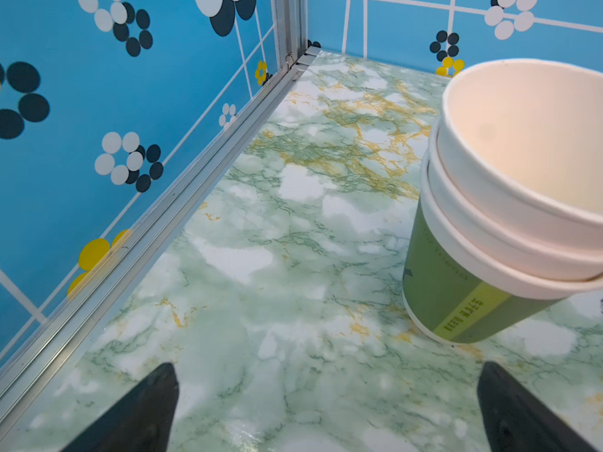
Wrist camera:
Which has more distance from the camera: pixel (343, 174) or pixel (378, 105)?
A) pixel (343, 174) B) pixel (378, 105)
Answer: B
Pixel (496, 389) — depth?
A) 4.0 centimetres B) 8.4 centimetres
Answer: B
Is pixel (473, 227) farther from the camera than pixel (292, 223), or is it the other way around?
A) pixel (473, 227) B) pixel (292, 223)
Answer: B
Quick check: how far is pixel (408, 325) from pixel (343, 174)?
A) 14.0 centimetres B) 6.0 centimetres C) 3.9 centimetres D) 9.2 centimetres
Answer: A
